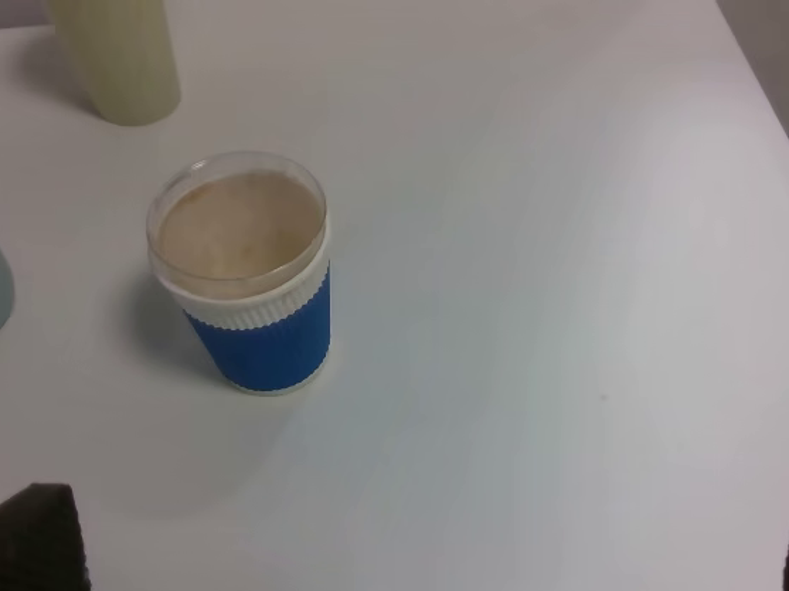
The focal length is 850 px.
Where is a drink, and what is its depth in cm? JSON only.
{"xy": [237, 226], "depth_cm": 36.7}
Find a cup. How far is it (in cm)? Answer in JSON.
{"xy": [262, 325], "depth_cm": 34.5}
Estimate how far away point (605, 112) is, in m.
0.522
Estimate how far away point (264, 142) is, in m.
0.512
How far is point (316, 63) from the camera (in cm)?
55.9
